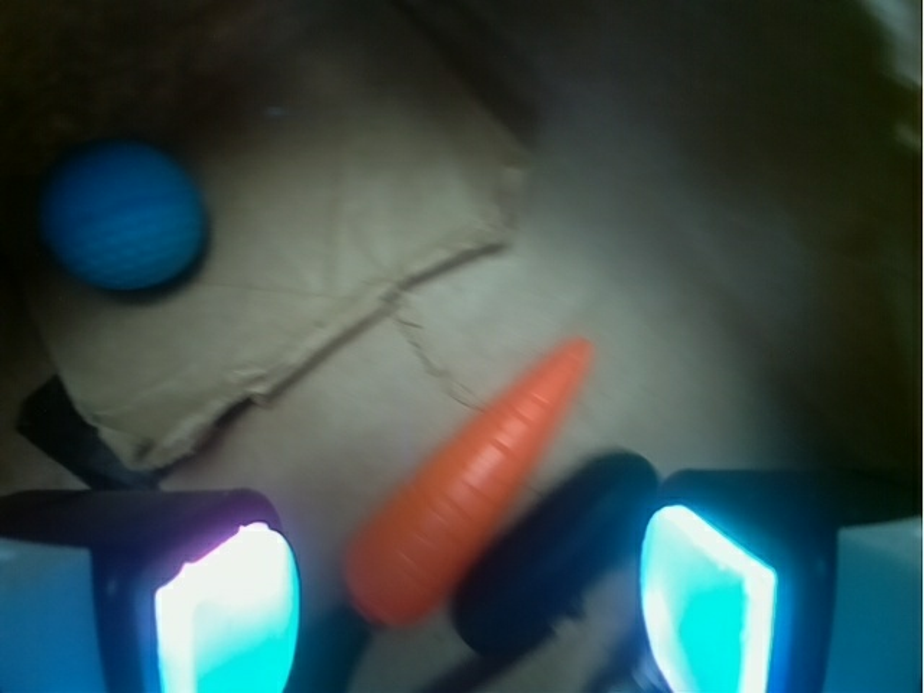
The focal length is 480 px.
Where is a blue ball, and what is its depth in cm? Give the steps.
Pixel: (123, 212)
Endpoints: (41, 215), (205, 215)
Apparent size = 205 - 41 = 164 px
Real size: about 4.1 cm
Depth = focal length * real size / apparent size = 480 * 4.1 / 164 = 12.0 cm
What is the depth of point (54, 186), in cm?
11.2
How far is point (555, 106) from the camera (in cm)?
14.1
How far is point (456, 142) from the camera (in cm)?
14.4
